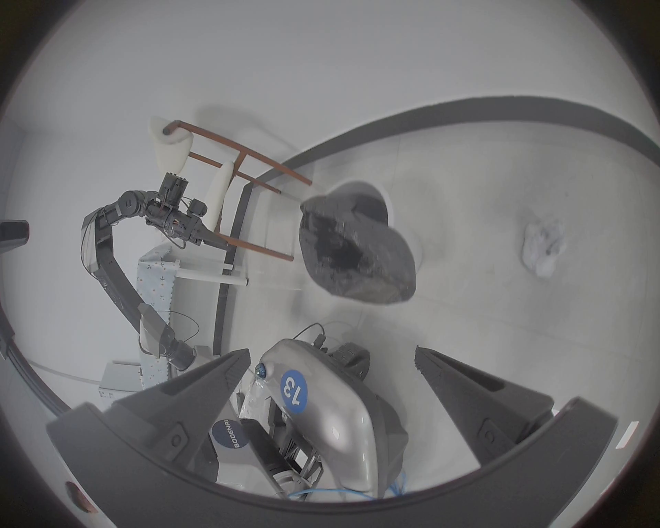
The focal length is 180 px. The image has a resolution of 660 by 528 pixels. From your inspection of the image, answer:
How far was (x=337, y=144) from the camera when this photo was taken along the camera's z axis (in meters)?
0.696

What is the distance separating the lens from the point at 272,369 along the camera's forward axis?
1.312 ft

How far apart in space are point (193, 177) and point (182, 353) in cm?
144.4

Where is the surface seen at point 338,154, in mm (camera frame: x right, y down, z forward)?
(39, -510, 753)

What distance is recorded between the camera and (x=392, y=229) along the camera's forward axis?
0.262 metres

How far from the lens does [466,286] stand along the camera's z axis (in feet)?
1.127

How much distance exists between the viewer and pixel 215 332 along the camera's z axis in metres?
1.566

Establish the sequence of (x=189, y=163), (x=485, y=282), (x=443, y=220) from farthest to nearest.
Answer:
(x=189, y=163)
(x=443, y=220)
(x=485, y=282)

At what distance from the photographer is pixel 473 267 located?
33.8 cm

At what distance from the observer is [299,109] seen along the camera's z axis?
1.713 feet

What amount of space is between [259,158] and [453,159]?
0.723m

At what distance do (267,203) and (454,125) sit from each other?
1194 millimetres

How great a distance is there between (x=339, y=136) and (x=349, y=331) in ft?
2.433

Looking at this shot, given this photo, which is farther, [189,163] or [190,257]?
[190,257]

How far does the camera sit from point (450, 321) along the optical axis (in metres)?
0.356

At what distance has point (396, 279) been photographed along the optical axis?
0.251 m

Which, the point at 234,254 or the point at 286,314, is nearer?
the point at 286,314

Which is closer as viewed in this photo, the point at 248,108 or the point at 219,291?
the point at 248,108

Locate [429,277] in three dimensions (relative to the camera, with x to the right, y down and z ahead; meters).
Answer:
(0.252, 0.033, 0.413)

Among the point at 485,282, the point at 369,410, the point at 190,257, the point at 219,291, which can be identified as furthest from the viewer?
the point at 219,291

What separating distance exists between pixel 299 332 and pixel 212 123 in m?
1.099

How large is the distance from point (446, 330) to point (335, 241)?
0.336m

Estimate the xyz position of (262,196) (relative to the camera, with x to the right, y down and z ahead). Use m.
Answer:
(-0.543, -0.552, 1.346)
